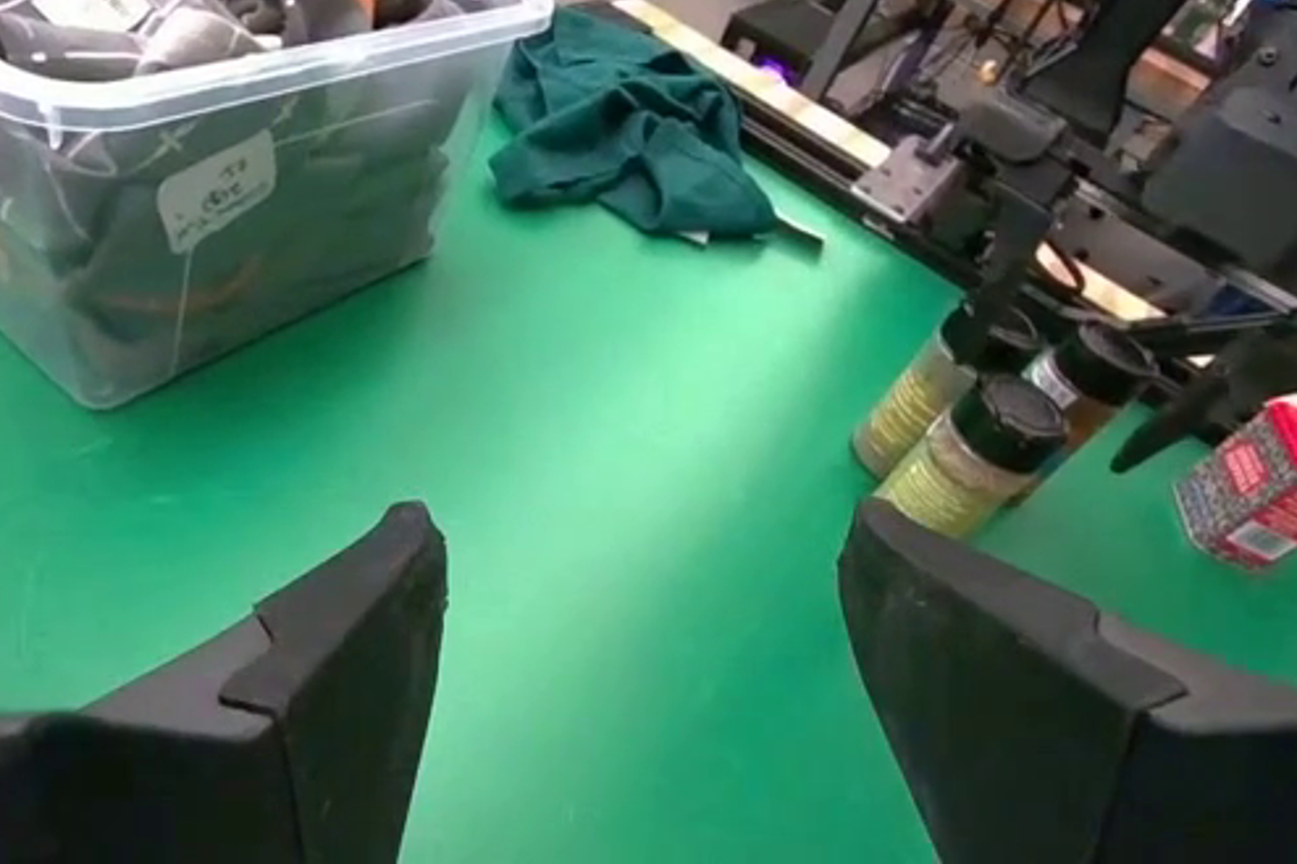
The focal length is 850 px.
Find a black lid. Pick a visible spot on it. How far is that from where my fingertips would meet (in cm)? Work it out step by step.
Where the fingertips would meet: at (640, 548), depth: about 11.0 cm
Black lid: at (1006, 416), depth: about 35.2 cm
Ahead = object depth - fingertip depth = 35.2 - 11.0 = 24.2 cm
Right of the fingertips: about 17.5 cm
Down from the fingertips: about -1.2 cm
Straight-line distance = sqrt(ahead^2 + right^2 + down^2) = sqrt(24.2^2 + 17.5^2 + (-1.2)^2) = 29.9 cm
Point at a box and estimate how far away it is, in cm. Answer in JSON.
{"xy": [1279, 484], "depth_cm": 47.7}
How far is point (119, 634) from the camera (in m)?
0.286
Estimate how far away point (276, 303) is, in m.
0.392
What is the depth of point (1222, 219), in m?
0.279
